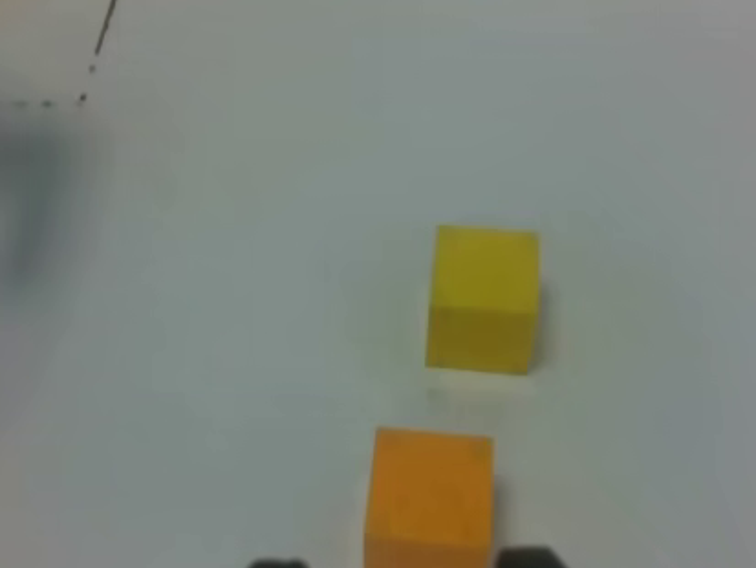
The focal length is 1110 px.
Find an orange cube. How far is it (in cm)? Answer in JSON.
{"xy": [427, 508], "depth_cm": 36.3}
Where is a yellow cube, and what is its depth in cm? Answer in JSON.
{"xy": [482, 297], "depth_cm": 41.3}
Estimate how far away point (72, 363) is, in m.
0.444
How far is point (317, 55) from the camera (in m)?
0.564
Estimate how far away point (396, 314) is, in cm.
46.0
